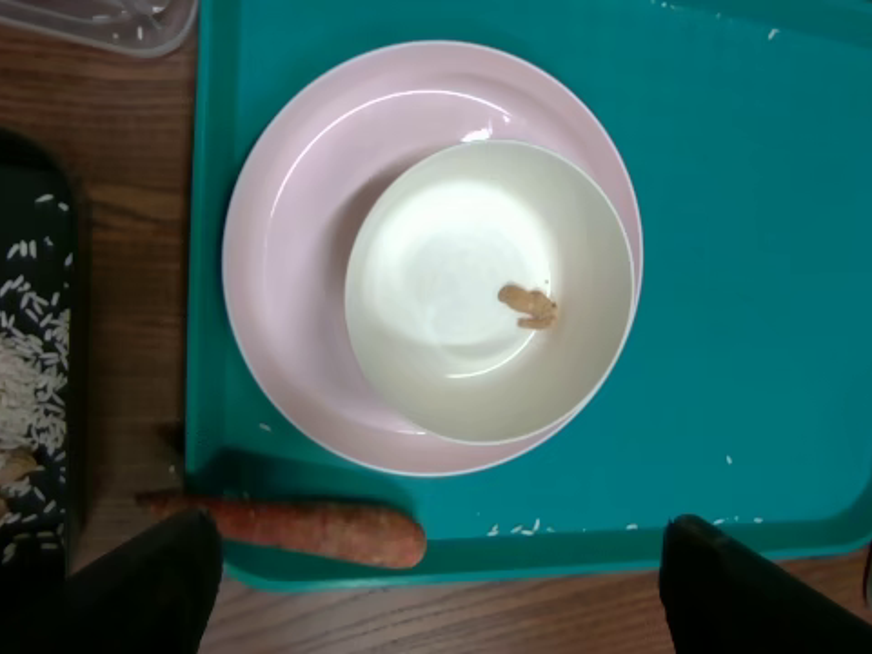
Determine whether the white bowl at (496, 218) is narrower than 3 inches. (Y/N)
N

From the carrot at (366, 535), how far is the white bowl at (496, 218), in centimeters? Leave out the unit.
15.2

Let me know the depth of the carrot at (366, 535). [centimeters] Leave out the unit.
25.8

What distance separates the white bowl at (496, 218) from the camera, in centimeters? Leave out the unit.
26.8

